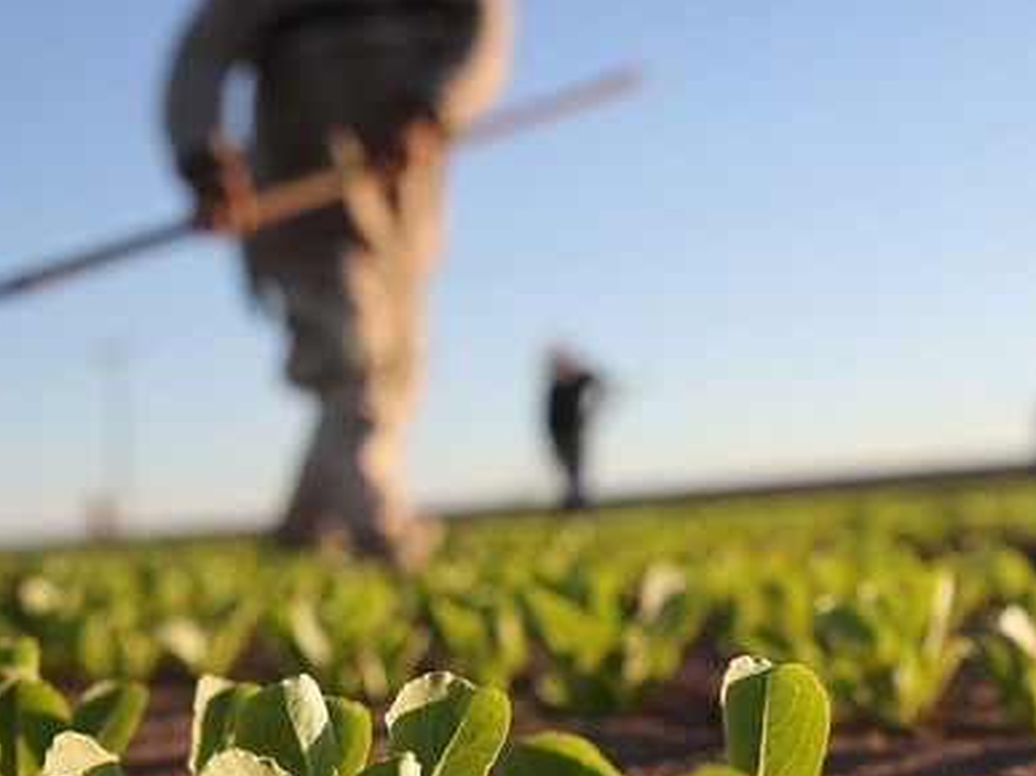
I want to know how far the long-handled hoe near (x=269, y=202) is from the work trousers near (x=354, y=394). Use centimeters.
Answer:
52.3cm
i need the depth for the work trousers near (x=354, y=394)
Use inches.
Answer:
137.1in
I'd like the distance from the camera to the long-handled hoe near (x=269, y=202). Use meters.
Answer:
3.163m
